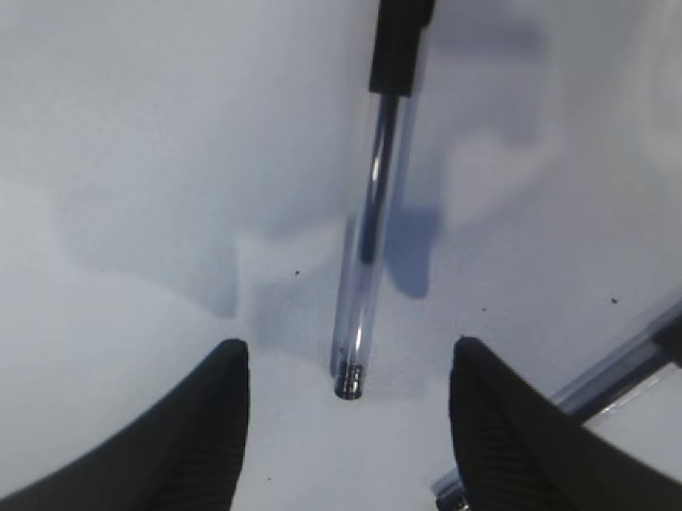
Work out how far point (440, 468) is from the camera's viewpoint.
Around 16.5 cm.
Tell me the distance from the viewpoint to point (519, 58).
Depth: 13.2 cm.
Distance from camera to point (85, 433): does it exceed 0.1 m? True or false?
true
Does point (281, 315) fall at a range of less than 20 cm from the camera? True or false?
true
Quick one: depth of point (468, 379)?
That's 10.6 cm.
